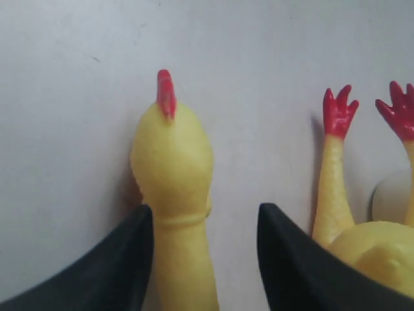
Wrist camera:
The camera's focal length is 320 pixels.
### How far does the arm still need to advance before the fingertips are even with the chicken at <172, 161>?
around 18mm

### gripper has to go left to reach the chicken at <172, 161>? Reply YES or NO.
YES

